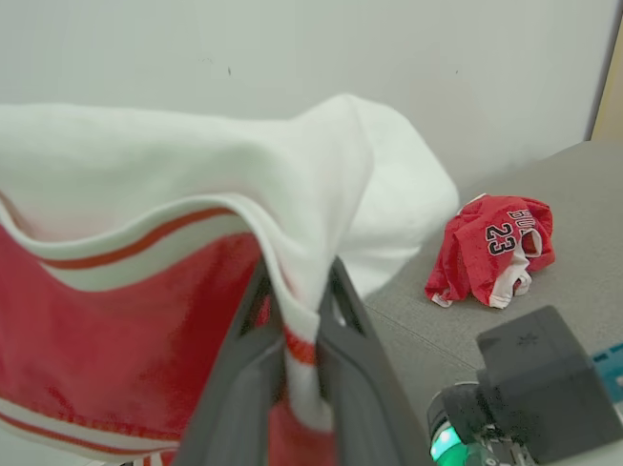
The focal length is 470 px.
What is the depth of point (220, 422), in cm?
6.7
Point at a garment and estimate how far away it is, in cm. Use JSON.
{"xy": [497, 248], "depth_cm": 54.7}
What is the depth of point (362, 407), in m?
0.07
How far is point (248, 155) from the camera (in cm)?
9.0
